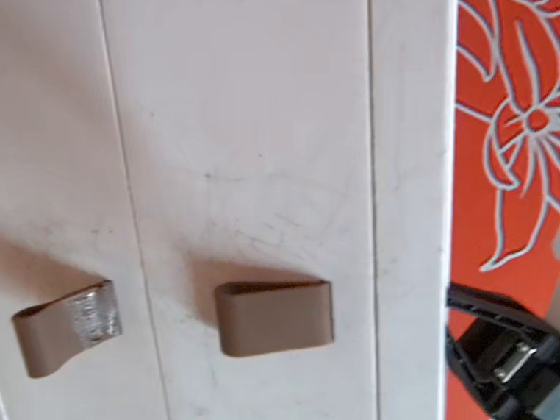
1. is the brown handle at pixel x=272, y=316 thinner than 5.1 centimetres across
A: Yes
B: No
A: Yes
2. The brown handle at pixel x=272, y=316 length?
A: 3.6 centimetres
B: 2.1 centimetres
A: 3.6 centimetres
